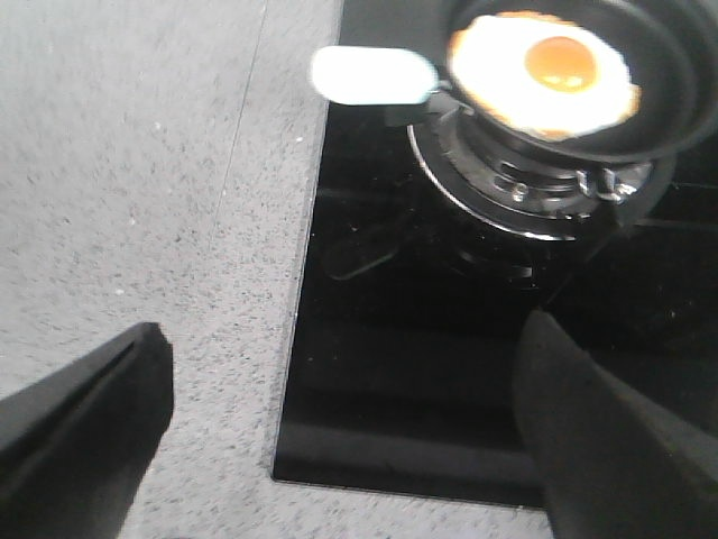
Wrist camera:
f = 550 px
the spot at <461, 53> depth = 32.2 centimeters
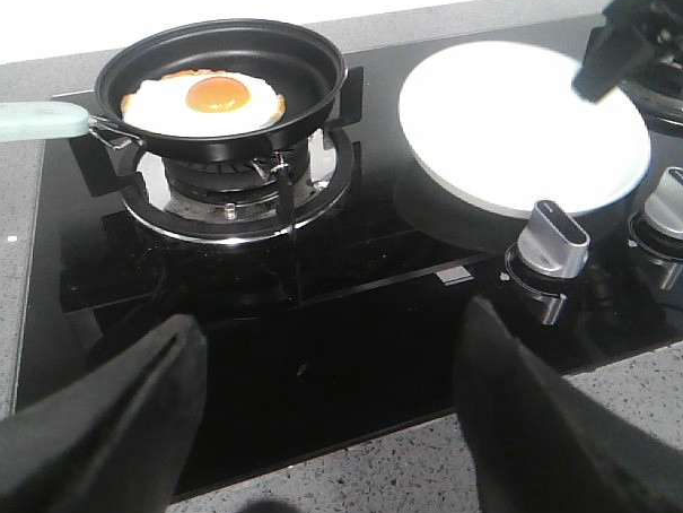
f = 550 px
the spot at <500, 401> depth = 9.7 centimeters
